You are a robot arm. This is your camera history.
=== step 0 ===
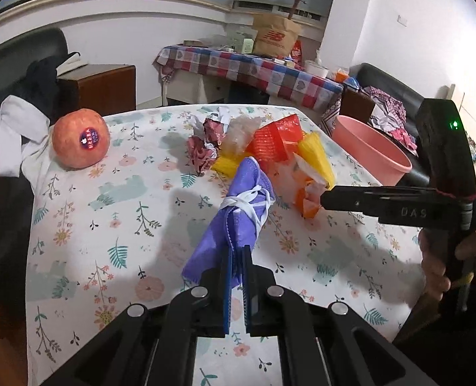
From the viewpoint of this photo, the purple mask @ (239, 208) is 13.5 centimeters away.
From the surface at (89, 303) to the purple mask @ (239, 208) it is 13.9 centimeters.
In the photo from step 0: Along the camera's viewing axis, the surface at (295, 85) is 103.7 centimeters out.
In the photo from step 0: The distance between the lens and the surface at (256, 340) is 12.0 centimeters.
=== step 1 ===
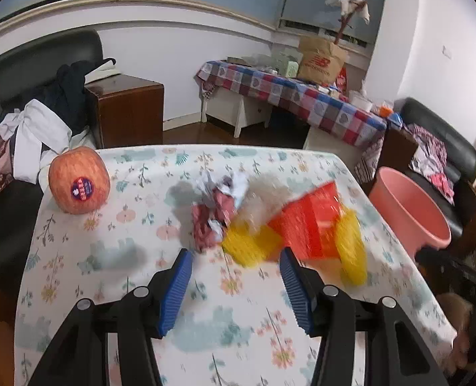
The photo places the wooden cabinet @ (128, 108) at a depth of 41.4 centimeters.
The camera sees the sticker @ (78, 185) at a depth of 16.6 centimeters.
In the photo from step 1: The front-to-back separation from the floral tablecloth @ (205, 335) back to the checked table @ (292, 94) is 93.7 centimeters.
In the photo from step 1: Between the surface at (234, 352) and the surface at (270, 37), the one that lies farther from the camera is the surface at (270, 37).
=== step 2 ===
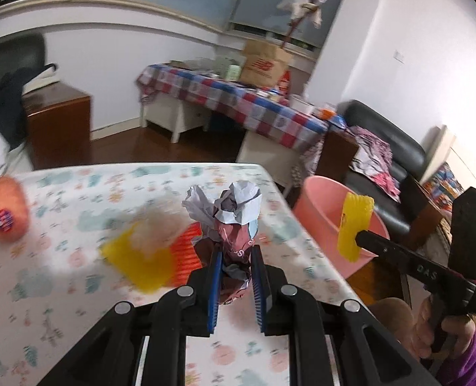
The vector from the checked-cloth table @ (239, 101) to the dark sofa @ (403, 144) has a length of 124.2 centimeters.
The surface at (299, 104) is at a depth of 113.5 centimeters.
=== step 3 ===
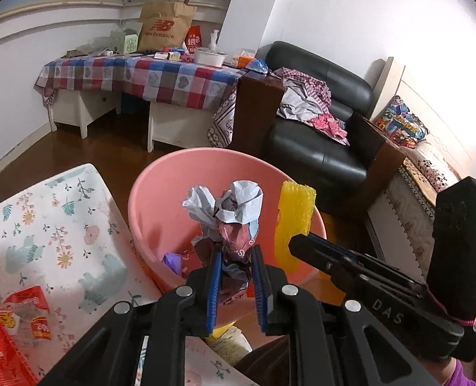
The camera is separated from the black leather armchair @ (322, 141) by 92.9 centimeters.
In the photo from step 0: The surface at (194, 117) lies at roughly 34.1 centimeters from the camera.
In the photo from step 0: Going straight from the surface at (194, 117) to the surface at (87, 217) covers 24.7 centimeters.
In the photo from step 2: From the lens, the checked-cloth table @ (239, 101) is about 108.5 centimeters away.
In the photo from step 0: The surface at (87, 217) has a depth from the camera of 16.6 centimeters.
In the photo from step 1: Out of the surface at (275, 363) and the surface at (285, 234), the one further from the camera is the surface at (285, 234).
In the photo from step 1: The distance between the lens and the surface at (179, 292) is 8.8 centimeters.
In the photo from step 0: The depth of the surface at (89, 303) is 11.0 centimeters.
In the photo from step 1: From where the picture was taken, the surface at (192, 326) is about 14.1 centimeters away.
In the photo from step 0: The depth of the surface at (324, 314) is 6.6 centimeters.
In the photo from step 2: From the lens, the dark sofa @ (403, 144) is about 114.5 centimeters away.
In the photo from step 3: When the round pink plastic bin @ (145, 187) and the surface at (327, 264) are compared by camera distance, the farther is the round pink plastic bin @ (145, 187).
